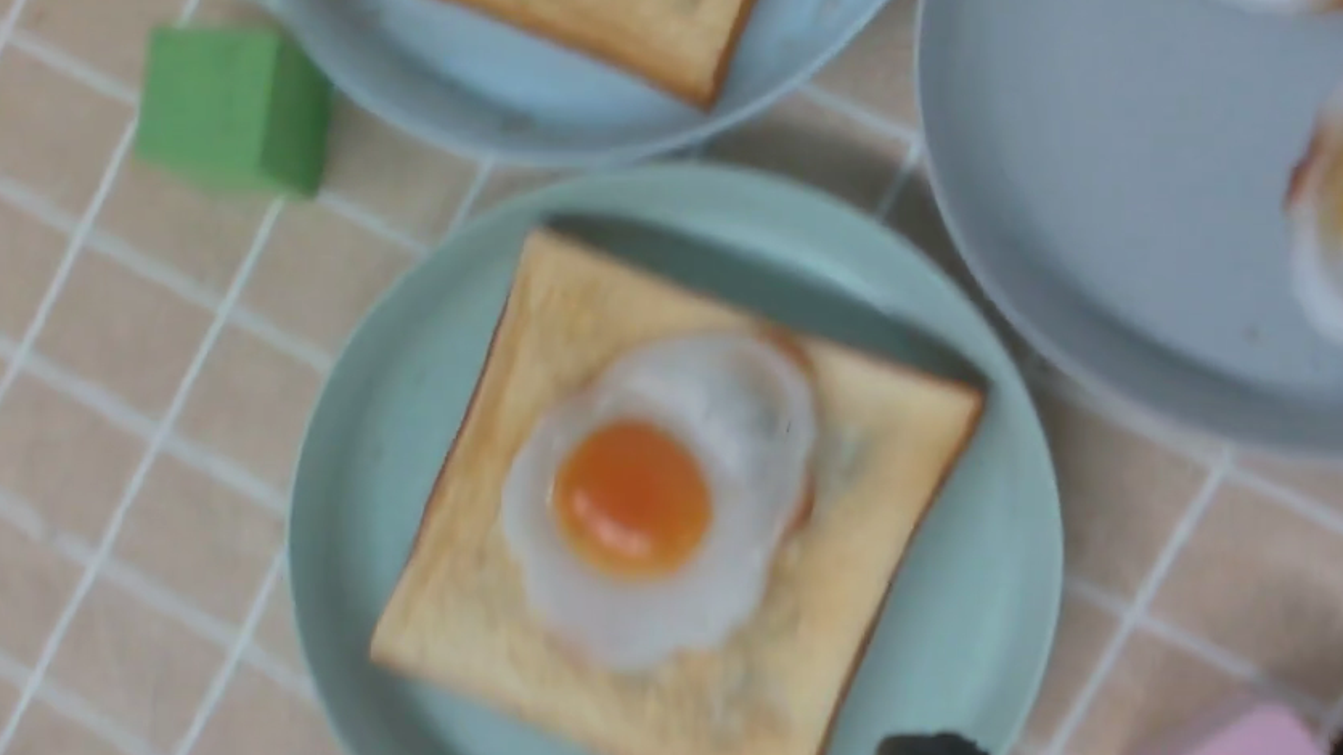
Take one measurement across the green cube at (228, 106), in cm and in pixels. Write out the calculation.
Actual size ≈ 4.7 cm
Edge pixels: (143, 94), (328, 121)
Size in the image = √((328 - 143)² + (121 - 94)²) = 187 px
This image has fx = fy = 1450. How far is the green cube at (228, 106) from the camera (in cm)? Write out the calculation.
Depth = focal length × actual size / size in the image = 1450 × 4.7 / 187 = 36.4 cm
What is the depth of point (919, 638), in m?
0.35
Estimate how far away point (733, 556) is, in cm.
33.9
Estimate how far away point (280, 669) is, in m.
0.39
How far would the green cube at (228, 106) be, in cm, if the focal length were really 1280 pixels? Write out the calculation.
Depth = focal length × actual size / size in the image = 1280 × 4.7 / 187 = 32.2 cm
